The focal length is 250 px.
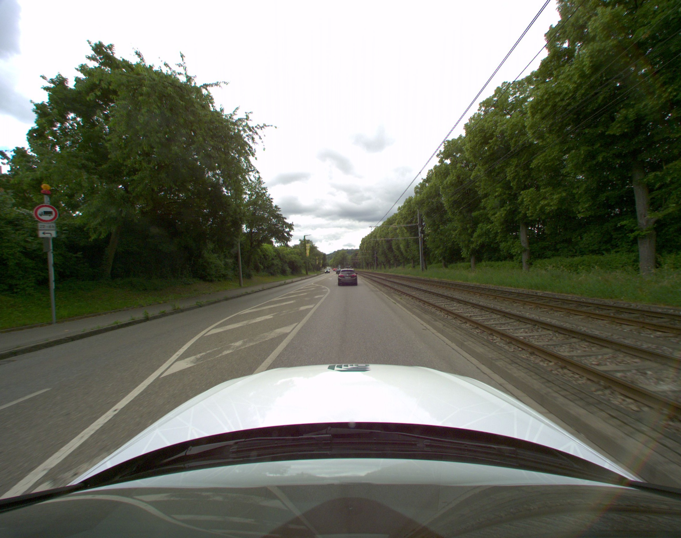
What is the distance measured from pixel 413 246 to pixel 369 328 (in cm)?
3849

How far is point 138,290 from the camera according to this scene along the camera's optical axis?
14.4 meters

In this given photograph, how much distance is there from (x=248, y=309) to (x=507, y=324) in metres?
9.15

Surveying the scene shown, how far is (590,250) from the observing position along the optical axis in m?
15.6

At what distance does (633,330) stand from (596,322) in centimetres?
93

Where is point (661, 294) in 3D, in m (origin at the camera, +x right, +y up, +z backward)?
(9.79, -0.82, -7.89)

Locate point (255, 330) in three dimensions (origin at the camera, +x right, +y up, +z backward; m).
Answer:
(-2.33, -1.60, -6.57)

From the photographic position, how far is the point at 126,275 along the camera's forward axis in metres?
15.3

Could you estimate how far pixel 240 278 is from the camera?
24.5m

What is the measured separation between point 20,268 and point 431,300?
55.4 feet

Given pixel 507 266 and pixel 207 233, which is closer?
pixel 207 233

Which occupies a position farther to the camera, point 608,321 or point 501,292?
point 501,292

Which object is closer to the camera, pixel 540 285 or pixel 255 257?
pixel 540 285

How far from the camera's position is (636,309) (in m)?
7.44

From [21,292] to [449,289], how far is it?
2020 centimetres

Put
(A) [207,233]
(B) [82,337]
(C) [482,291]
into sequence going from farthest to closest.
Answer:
(A) [207,233], (C) [482,291], (B) [82,337]

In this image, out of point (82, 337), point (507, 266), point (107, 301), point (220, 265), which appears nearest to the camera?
point (82, 337)

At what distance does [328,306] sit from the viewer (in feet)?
33.9

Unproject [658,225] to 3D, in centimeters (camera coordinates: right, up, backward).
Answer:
(1595, 212, -1296)

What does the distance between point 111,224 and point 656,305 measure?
21.3 meters

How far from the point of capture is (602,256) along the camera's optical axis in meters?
14.0

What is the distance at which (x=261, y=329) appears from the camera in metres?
6.66

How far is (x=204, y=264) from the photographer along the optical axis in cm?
2113
